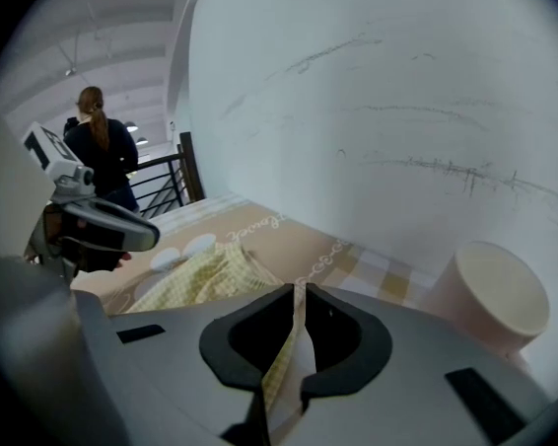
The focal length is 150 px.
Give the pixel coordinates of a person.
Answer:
[98, 148]

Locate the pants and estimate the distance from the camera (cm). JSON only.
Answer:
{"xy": [204, 276], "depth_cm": 19.4}

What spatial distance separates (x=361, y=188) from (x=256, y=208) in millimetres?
272

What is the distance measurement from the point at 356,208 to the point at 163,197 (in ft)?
11.121

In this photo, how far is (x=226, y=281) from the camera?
0.187 m

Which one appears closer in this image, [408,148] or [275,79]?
[408,148]

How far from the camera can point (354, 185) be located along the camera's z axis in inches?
7.12

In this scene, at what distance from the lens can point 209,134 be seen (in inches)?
22.98

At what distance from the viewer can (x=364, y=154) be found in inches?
6.05

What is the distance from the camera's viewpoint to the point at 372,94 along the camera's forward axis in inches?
4.46

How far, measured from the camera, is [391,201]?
148 millimetres

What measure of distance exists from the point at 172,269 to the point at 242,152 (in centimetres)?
33.6

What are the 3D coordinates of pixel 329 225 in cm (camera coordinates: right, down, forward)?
(8.6, 0.5, 24.2)

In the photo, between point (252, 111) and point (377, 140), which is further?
point (252, 111)

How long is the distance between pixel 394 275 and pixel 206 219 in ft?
1.318

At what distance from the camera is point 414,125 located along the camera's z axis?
9.6cm

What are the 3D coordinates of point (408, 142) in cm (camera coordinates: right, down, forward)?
(13.4, -8.3, 10.8)

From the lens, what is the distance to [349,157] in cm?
17.1

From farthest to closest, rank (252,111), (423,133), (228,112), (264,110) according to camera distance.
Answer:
(228,112), (252,111), (264,110), (423,133)

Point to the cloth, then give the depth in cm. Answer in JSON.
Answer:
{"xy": [289, 350], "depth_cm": 10.9}

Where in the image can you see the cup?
(492, 297)
